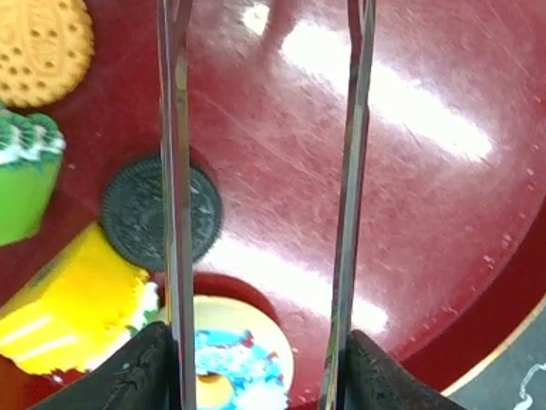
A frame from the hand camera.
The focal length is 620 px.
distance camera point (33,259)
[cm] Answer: approx. 24.3 cm
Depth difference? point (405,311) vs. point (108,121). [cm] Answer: approx. 4.2 cm
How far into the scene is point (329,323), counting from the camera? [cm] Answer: approx. 26.9 cm
